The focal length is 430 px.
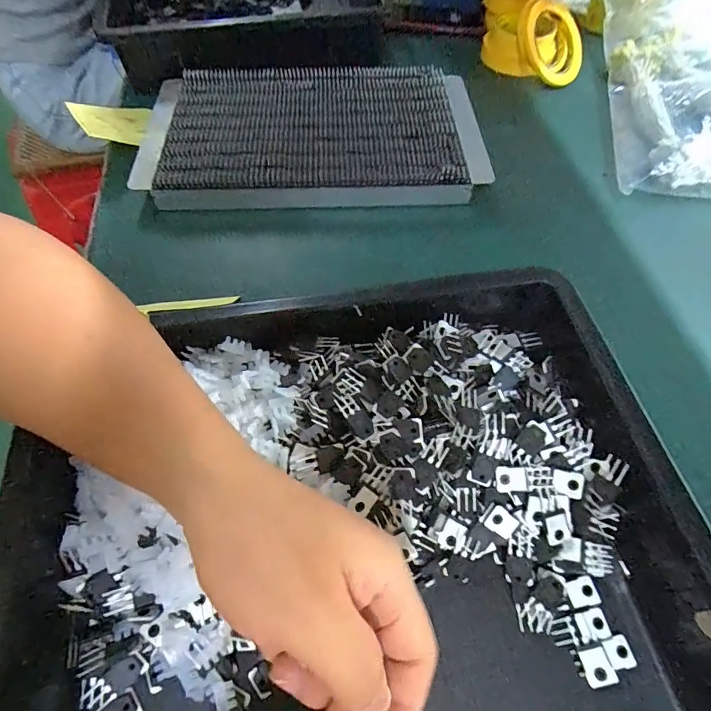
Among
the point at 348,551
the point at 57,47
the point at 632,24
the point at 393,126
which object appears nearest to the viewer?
the point at 348,551

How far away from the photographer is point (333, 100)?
20.67 inches

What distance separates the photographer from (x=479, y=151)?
48.1 cm

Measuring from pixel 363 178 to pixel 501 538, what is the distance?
0.36 meters

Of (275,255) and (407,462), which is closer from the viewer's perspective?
(407,462)

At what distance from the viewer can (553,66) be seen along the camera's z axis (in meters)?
0.62

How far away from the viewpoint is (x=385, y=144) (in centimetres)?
47.8

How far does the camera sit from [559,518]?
0.882 feet

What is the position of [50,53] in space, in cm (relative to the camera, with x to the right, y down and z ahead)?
(-54.7, -54.2, 77.4)

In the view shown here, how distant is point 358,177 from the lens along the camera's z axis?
0.45 meters

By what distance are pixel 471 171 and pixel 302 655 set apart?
45.2 cm

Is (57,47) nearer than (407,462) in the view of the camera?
No

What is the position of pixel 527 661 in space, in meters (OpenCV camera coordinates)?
(0.101, 0.181, 0.254)

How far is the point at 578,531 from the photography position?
0.27m

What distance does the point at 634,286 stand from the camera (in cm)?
42.1

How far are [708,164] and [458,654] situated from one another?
0.56m

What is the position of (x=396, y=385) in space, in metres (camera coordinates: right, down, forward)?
(0.028, 0.021, 0.297)

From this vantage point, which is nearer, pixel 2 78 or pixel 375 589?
pixel 375 589

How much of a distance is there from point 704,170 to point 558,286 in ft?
1.09

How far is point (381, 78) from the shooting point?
550 millimetres

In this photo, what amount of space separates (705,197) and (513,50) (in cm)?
32.5

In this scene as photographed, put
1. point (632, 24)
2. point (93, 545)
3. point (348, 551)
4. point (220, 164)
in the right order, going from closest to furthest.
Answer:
point (348, 551) → point (93, 545) → point (220, 164) → point (632, 24)

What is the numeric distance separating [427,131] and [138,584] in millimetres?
507
